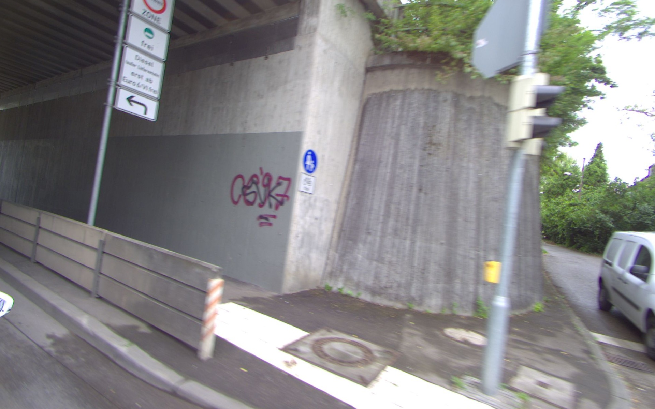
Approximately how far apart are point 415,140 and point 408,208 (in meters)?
1.26

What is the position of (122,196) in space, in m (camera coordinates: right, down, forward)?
(-5.28, -0.42, 8.62)

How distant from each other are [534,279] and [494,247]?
4.19ft

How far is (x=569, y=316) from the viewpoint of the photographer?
624cm

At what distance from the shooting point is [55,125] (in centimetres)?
1149

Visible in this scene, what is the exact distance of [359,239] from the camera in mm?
6181

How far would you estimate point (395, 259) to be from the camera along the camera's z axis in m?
5.88

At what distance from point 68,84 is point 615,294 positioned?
16275 mm

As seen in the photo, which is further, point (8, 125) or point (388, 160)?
point (8, 125)

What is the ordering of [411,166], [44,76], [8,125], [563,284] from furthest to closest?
[8,125], [44,76], [563,284], [411,166]

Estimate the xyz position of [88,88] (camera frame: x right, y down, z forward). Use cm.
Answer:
(-745, -372, 1040)

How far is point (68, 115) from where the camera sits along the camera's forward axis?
436 inches

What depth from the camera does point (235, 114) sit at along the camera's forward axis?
6516 mm

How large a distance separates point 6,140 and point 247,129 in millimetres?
15037

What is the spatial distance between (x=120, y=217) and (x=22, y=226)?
2.89 m

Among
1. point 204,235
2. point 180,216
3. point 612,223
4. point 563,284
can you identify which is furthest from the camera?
point 612,223

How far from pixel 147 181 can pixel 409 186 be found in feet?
20.1

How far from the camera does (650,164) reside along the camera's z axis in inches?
1121

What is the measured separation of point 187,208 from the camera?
279 inches

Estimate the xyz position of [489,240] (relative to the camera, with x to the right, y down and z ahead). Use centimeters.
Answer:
(286, 46, 600)

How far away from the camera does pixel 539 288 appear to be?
663cm

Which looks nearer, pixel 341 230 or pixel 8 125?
pixel 341 230
